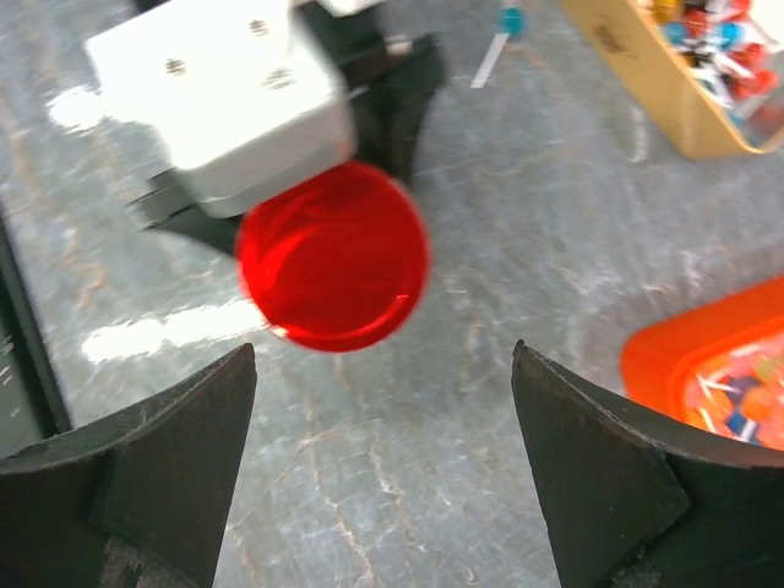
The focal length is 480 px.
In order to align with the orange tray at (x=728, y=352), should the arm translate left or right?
Right

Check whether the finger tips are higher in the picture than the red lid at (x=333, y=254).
No

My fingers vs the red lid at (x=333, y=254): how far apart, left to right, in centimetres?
Left: 1.6 centimetres

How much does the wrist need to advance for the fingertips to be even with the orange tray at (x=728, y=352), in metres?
0.064 metres

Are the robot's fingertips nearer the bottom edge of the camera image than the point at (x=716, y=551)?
No

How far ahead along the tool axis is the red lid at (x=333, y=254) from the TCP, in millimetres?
29 millimetres

